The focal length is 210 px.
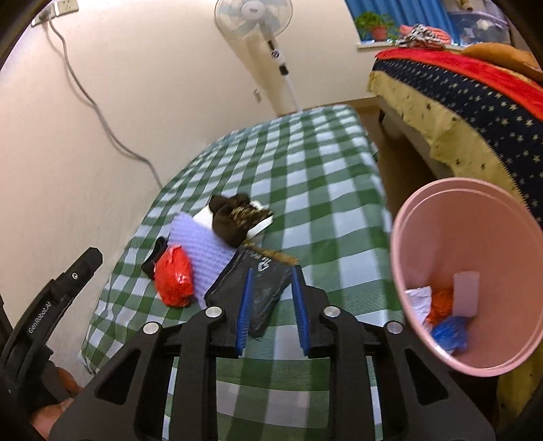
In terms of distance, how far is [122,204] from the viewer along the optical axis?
0.37m

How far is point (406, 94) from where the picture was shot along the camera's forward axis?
1.561 feet

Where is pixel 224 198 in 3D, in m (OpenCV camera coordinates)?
(-0.052, -0.027, 0.229)

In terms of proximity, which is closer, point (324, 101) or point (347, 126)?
point (347, 126)

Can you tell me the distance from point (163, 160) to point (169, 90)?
250 millimetres

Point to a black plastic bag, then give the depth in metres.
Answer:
(261, 292), 0.181 metres

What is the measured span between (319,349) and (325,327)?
0.01 meters

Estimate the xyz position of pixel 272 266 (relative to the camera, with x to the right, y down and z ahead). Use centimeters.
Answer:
(0.1, 4.0, 19.2)

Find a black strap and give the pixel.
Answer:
(154, 260)

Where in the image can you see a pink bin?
(472, 305)

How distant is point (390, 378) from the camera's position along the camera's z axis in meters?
0.05

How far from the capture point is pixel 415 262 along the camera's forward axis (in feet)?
0.86

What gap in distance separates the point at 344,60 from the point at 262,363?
1618mm

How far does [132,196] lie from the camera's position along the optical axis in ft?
1.31

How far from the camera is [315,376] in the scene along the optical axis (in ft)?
0.39

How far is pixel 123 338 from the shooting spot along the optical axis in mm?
198

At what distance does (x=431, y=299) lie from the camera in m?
0.30

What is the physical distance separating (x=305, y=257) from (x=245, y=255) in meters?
0.06

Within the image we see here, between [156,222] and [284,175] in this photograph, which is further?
[156,222]

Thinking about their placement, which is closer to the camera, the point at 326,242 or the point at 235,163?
the point at 326,242
